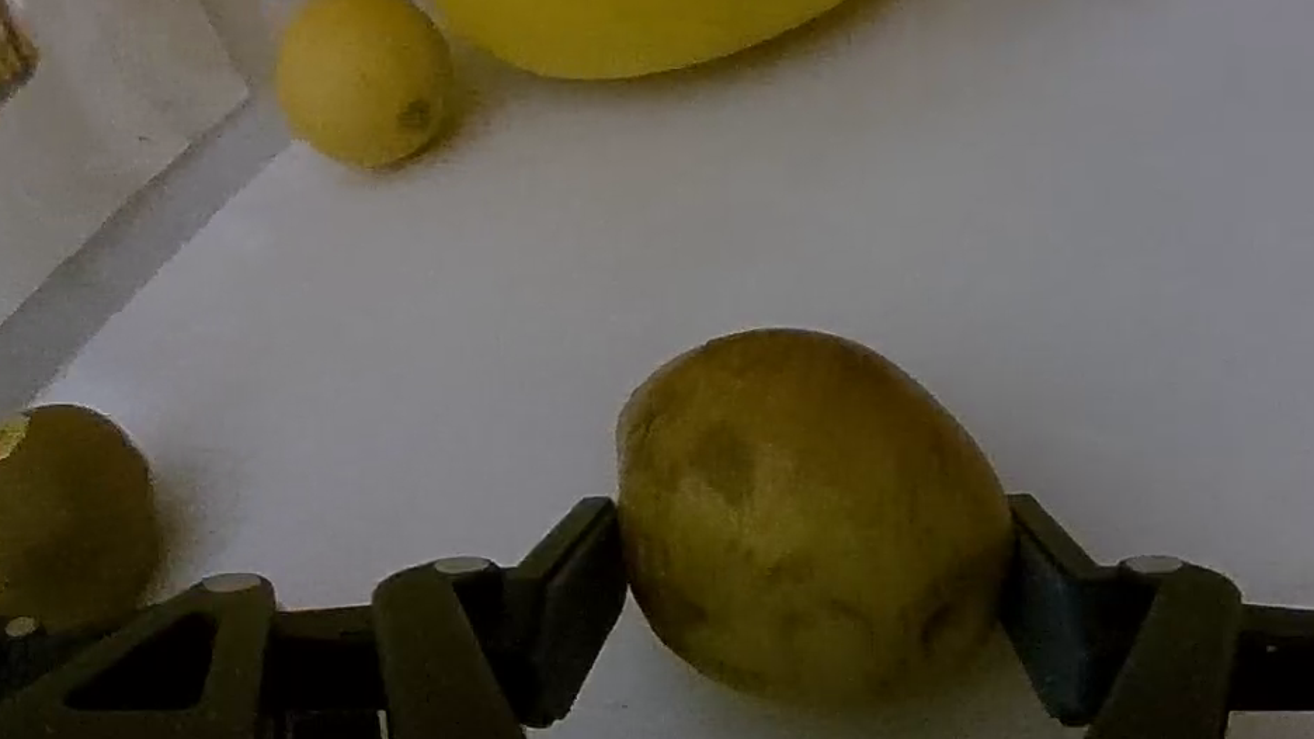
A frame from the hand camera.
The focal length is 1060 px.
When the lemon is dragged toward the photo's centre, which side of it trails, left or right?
left
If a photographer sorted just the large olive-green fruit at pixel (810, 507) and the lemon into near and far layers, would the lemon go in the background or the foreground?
the background
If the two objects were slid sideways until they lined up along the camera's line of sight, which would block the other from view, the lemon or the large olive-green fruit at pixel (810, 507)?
the large olive-green fruit
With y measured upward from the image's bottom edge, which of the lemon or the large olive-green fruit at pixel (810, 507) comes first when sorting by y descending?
the lemon
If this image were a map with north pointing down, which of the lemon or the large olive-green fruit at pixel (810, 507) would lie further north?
the large olive-green fruit
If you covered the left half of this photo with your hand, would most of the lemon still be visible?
no
